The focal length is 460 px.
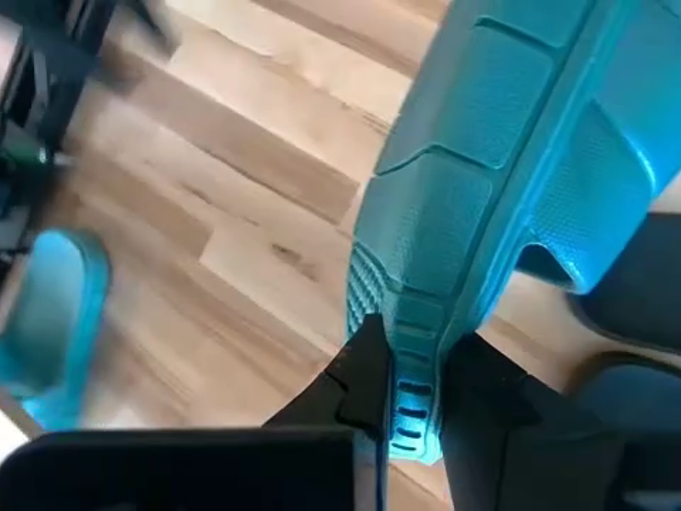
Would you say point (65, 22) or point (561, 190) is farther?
point (65, 22)

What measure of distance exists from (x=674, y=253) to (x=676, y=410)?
0.10 metres

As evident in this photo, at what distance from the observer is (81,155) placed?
47.9cm

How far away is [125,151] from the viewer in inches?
18.06

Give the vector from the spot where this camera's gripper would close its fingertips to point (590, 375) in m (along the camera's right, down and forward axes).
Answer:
(0.153, 0.062, 0.192)

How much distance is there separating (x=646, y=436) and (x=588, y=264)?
0.231 ft

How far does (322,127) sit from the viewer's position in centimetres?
38.0

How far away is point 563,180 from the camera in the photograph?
0.290 ft

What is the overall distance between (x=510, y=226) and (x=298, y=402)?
4.6cm

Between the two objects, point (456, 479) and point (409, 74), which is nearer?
point (456, 479)

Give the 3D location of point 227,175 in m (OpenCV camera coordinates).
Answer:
(-0.099, -0.071, 0.415)

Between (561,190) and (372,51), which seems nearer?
(561,190)

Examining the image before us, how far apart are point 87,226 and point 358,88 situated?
305mm

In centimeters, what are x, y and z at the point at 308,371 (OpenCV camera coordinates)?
(-2.6, 9.7, 38.6)

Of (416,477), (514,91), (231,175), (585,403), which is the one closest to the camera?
(514,91)

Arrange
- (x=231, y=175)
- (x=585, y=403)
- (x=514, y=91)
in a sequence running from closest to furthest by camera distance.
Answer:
(x=514, y=91) < (x=585, y=403) < (x=231, y=175)

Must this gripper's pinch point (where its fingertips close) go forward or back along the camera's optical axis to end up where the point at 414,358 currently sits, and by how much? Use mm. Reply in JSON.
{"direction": "back", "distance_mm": 22}

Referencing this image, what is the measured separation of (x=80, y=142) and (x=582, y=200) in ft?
1.66

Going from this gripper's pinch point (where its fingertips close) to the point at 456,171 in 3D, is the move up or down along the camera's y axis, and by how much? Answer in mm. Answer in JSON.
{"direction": "up", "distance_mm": 35}

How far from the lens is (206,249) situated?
0.42m

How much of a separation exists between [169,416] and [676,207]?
44.8 cm

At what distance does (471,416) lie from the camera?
0.07 m

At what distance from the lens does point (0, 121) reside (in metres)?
0.47

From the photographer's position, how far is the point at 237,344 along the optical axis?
16.23 inches

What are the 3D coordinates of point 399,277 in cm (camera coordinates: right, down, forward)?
(1.1, 0.4, 8.5)

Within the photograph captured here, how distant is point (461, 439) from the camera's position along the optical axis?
0.266 feet

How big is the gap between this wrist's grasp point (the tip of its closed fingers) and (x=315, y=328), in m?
0.28
